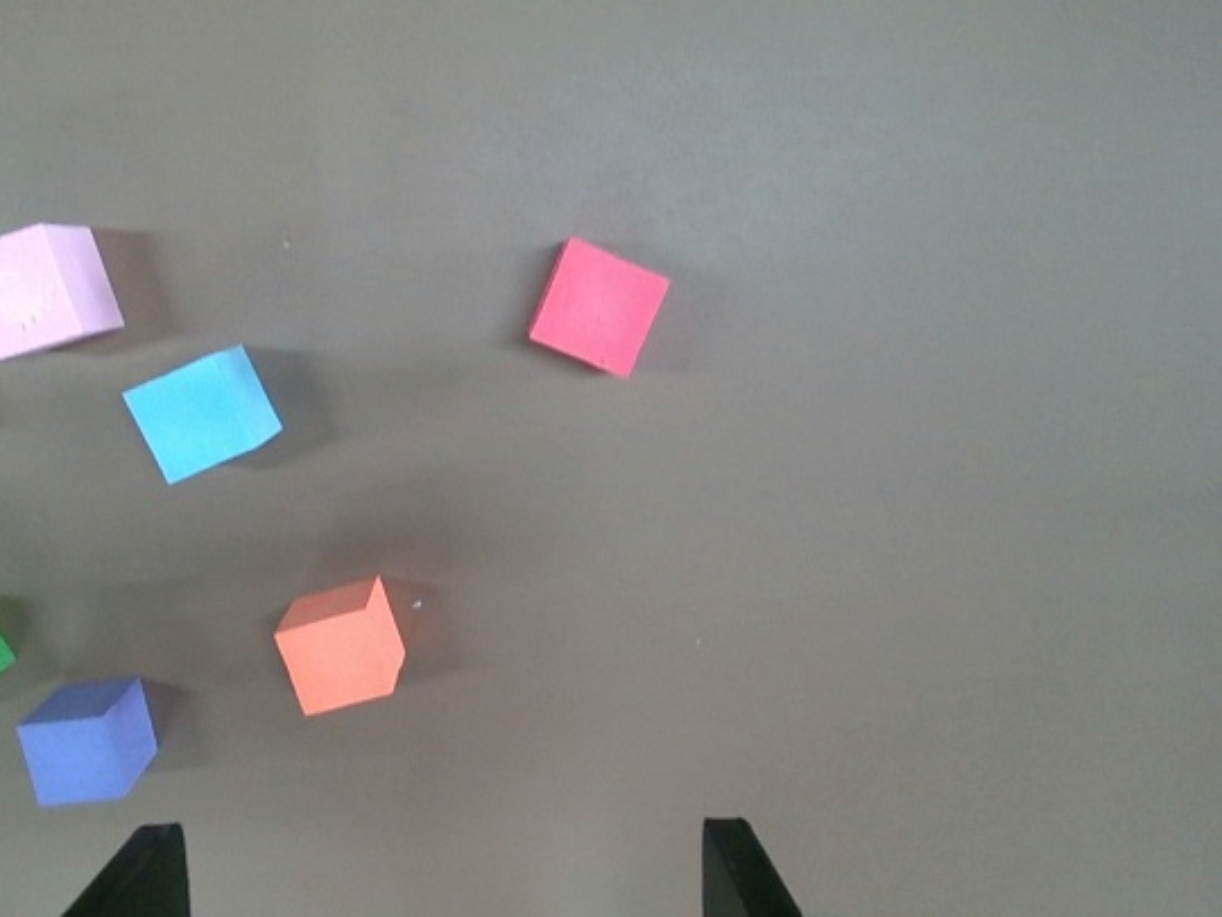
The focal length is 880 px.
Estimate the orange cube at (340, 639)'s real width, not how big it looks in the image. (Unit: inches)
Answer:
2.9 in.
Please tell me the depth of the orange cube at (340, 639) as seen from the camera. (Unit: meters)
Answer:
0.547 m.
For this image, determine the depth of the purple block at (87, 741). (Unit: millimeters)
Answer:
568 mm.
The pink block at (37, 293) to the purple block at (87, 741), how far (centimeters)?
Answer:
28.4 cm.
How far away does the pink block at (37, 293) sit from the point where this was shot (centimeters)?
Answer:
49.2 cm.
